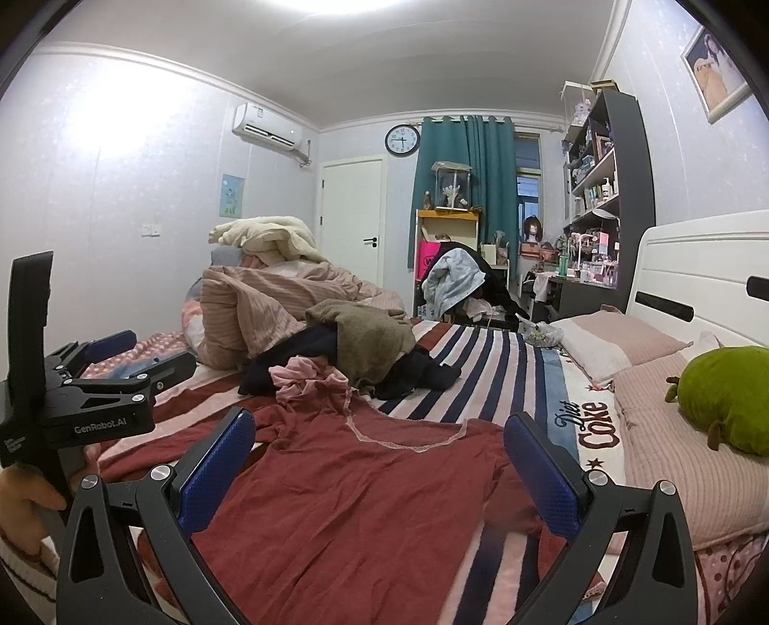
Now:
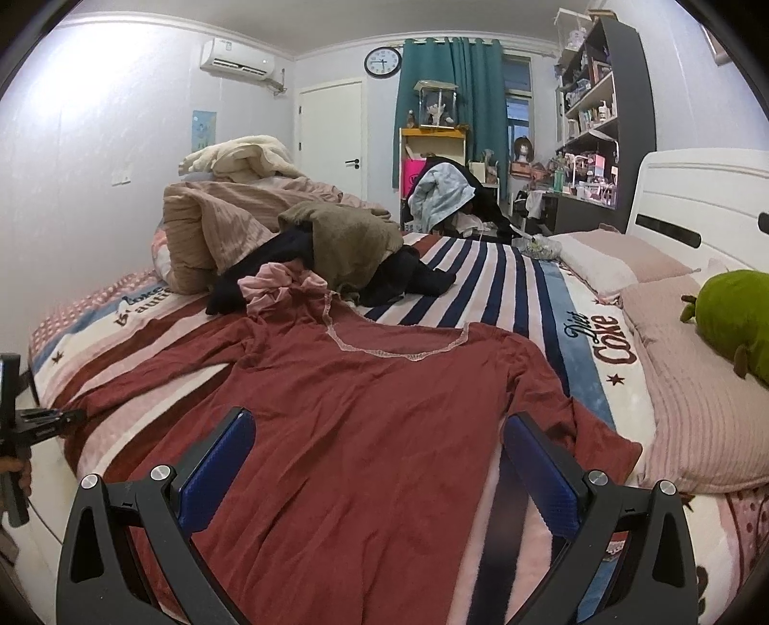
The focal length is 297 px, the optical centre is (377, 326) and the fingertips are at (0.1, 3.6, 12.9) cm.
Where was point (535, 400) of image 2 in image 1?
[515, 488]
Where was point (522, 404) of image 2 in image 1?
[504, 491]
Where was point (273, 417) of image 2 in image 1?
[303, 492]
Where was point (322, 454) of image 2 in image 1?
[344, 522]
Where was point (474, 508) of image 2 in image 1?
[458, 566]
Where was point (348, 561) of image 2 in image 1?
[361, 596]
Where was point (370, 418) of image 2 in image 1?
[382, 498]
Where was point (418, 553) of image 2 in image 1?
[414, 595]
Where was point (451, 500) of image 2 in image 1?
[441, 559]
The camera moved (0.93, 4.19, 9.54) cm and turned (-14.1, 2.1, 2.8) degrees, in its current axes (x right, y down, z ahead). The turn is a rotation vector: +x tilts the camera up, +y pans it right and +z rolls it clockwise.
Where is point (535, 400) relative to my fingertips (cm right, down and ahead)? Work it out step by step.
Same point in image 1: (515, 488)
Lens distortion: too large to triangulate
Depth by eye ≈ 31.2 cm
Right of the camera ≈ 19.0 cm
Down from the camera ≈ 8.9 cm
Offset = (right, down, depth) − fingertips = (19.0, 8.9, 31.2) − (0.1, 3.6, 12.9) = (18.9, 5.3, 18.3) cm
Between the fingers? no
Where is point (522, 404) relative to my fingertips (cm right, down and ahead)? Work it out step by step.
Same point in image 1: (504, 491)
Lens distortion: too large to triangulate
Depth by eye ≈ 30.6 cm
Right of the camera ≈ 16.8 cm
Down from the camera ≈ 9.0 cm
Offset = (right, down, depth) − fingertips = (16.8, 9.0, 30.6) − (0.1, 3.6, 12.9) = (16.7, 5.4, 17.7) cm
Between the fingers? no
